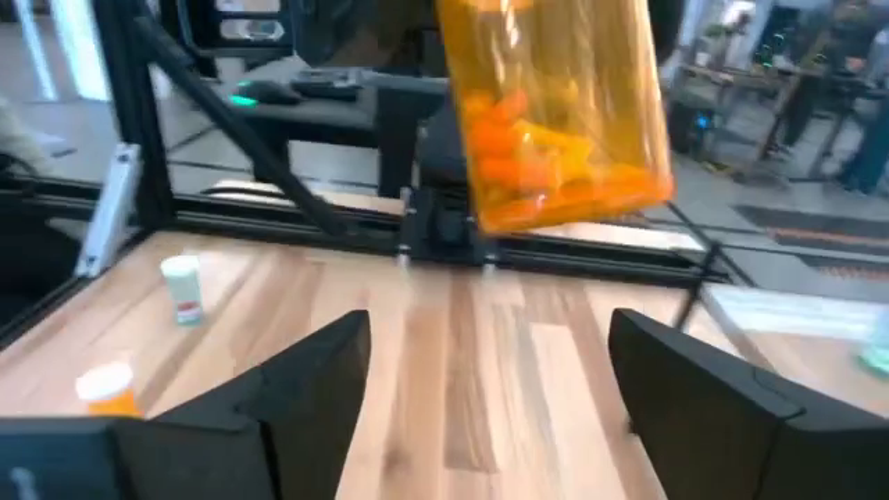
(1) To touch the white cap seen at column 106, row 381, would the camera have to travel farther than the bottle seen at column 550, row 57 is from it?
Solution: yes
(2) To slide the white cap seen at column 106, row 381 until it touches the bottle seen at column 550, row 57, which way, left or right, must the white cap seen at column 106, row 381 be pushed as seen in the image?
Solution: right
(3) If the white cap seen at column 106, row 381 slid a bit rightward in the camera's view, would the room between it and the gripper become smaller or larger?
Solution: smaller
